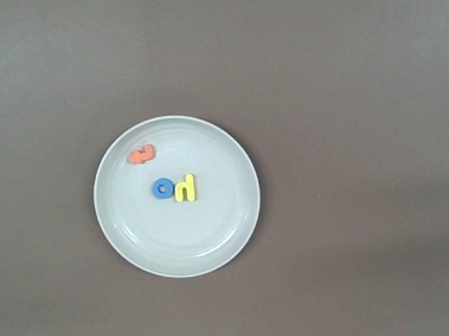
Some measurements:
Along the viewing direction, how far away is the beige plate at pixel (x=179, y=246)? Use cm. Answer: 58.5 cm
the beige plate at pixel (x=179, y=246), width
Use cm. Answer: 20.0 cm
